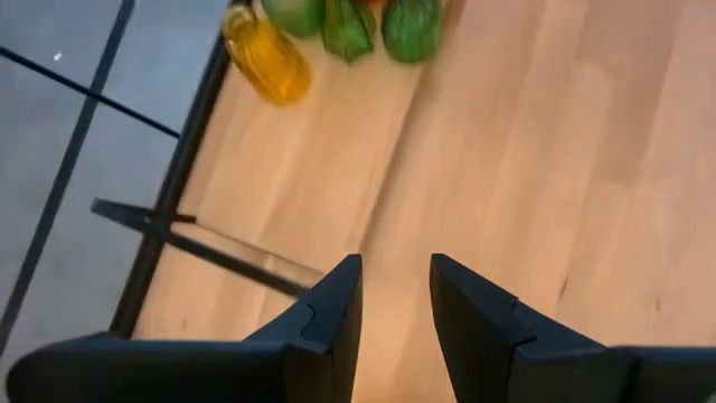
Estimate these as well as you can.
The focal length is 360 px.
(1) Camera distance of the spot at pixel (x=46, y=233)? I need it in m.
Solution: 1.532 metres
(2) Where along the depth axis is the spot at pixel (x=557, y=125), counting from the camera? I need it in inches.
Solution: 16.1 inches
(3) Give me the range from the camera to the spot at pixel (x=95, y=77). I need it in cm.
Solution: 158.3 centimetres
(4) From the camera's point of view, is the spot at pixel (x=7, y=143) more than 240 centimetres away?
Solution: no
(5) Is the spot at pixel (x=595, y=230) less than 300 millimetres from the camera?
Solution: no
